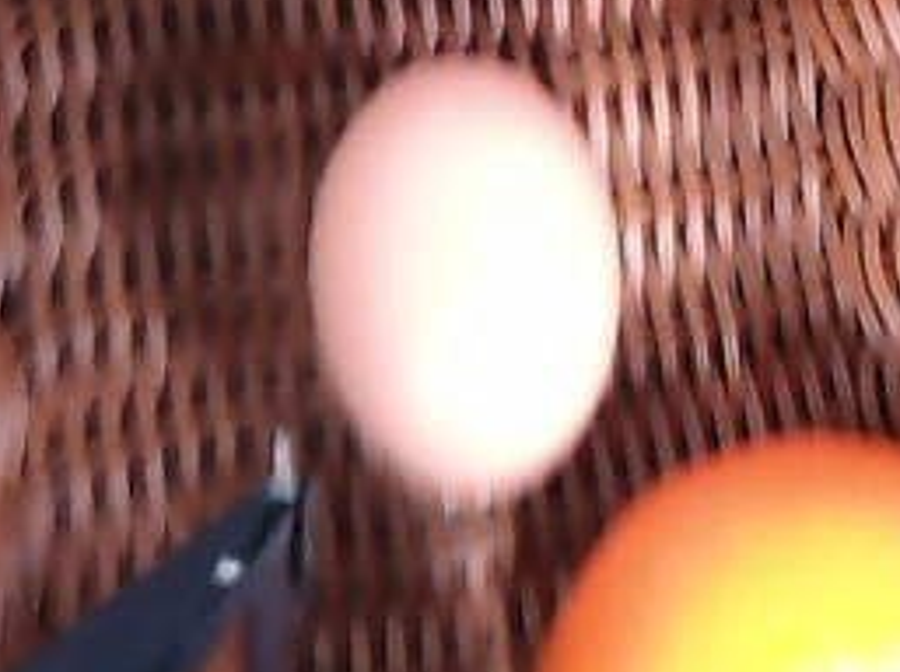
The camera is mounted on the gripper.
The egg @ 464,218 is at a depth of 8.4 inches.
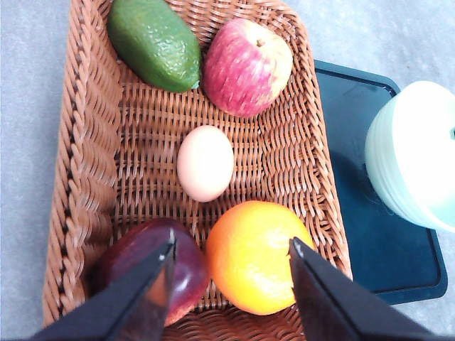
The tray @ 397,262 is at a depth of 13.6 inches.
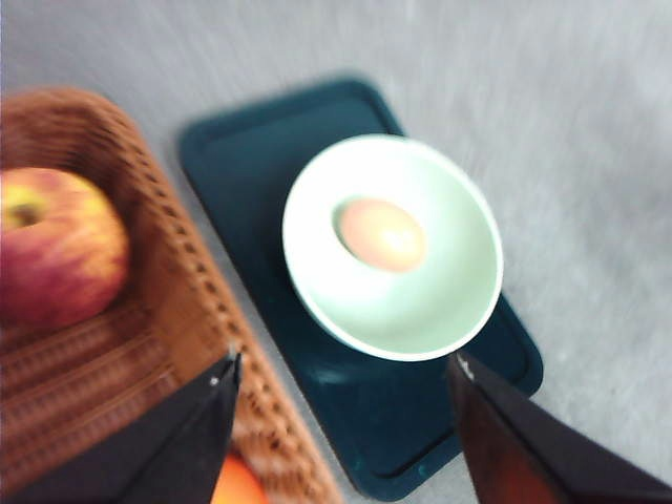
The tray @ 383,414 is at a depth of 11.9 inches.
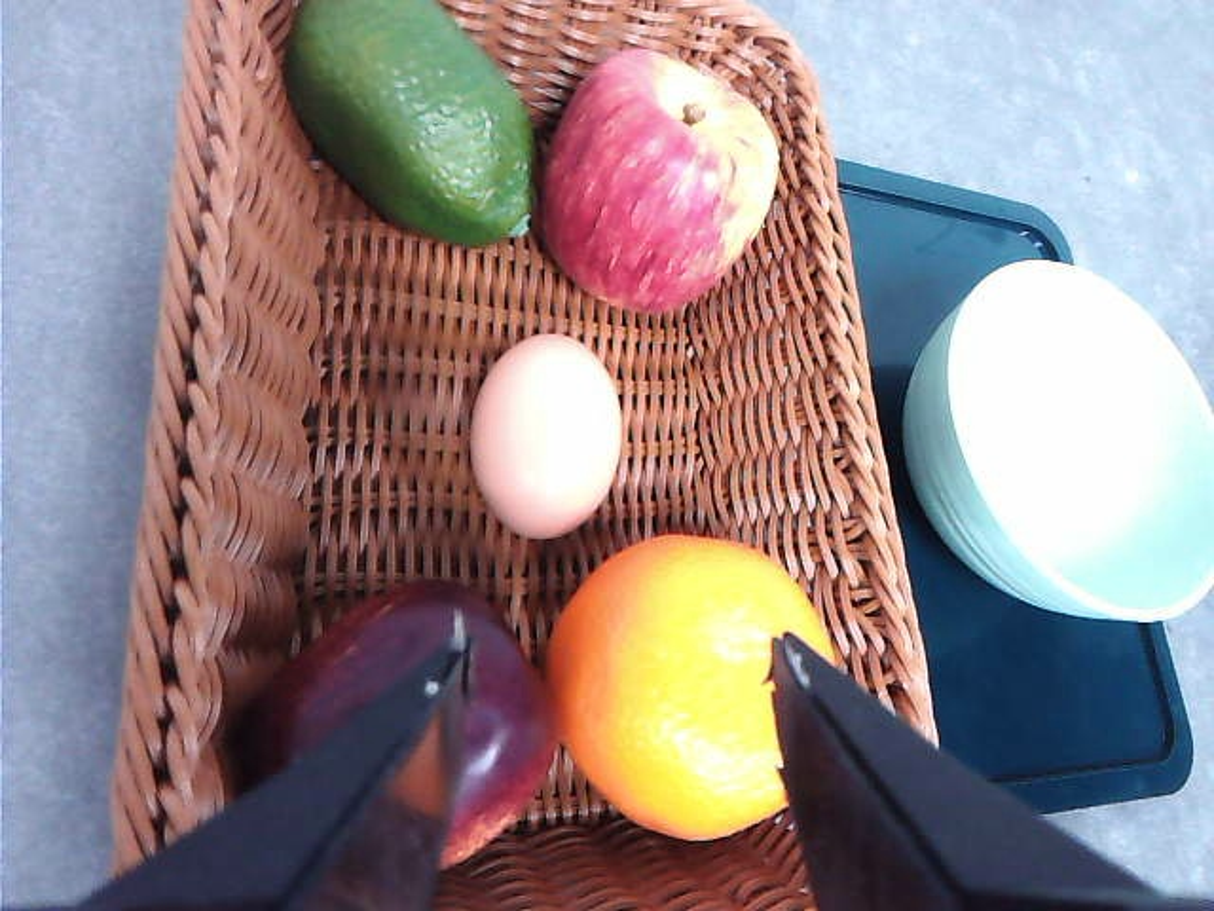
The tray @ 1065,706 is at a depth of 13.7 inches.
